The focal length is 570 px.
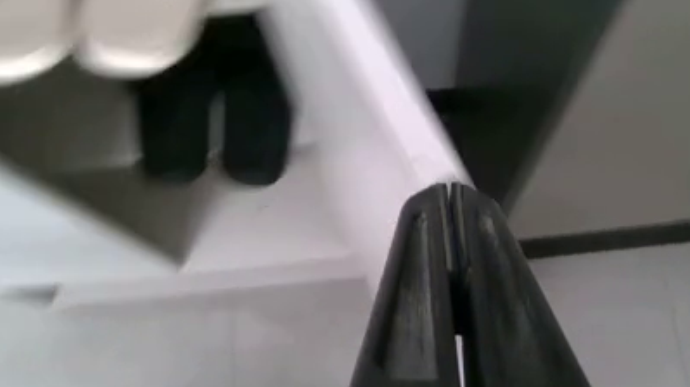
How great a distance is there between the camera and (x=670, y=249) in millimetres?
964

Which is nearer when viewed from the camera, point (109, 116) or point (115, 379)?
point (109, 116)

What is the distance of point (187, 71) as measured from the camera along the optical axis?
2.186 ft

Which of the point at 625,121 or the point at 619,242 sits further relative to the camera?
the point at 619,242

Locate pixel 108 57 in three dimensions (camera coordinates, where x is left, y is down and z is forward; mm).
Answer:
(156, -90, 407)

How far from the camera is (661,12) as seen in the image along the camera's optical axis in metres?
0.339

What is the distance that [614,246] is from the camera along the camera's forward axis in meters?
0.943

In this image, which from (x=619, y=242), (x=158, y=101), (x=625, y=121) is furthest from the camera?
(x=619, y=242)

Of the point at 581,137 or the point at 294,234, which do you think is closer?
the point at 581,137

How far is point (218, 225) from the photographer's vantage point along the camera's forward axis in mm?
882

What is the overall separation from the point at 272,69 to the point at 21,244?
0.343 m

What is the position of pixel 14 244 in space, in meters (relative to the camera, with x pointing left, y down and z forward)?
(0.366, 0.059, 0.676)

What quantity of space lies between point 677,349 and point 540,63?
0.719m

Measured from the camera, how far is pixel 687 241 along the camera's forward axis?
0.949 metres

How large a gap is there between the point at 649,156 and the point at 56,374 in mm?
976

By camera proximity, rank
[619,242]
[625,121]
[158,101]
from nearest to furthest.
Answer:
[625,121]
[158,101]
[619,242]

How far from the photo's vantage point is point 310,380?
960mm

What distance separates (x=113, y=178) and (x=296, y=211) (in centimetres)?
26.1

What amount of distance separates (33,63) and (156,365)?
701 mm

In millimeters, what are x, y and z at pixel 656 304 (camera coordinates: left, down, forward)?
(-549, 195, 939)

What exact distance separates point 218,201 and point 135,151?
0.779 ft

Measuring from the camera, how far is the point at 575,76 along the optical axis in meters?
0.402

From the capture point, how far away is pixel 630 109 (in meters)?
0.452
